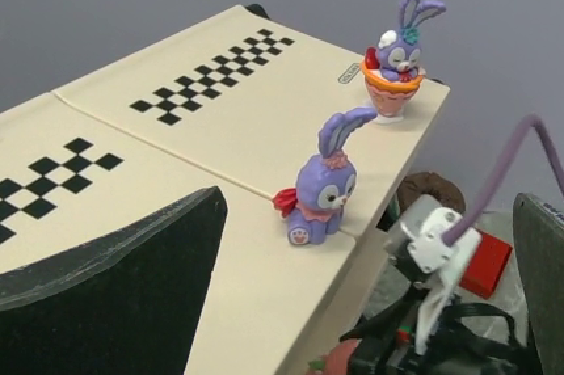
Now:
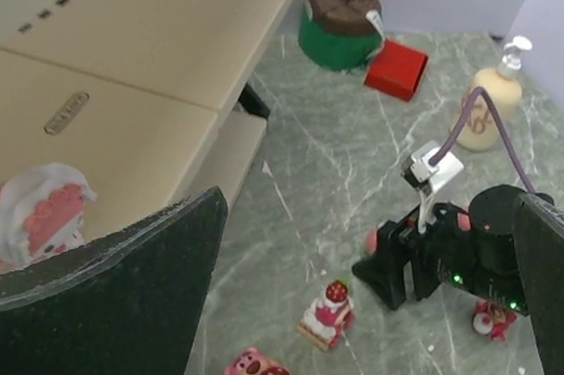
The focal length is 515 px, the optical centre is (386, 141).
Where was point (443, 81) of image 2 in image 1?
hidden
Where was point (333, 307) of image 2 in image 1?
out of view
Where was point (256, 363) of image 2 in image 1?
out of view
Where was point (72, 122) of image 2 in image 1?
out of view
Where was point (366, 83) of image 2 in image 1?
hidden
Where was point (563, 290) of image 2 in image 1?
on the gripper
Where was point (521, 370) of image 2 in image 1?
out of view
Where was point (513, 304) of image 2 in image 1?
out of view
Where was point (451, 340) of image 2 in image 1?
out of view
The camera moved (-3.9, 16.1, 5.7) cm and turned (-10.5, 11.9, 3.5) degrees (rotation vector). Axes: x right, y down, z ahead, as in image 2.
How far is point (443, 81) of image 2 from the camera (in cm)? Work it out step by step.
Same point in image 1: hidden, so can't triangulate
Estimated depth ≈ 93.6 cm
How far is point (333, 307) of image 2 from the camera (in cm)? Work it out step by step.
Same point in image 1: out of view, so can't triangulate
Estimated depth ≈ 48.8 cm
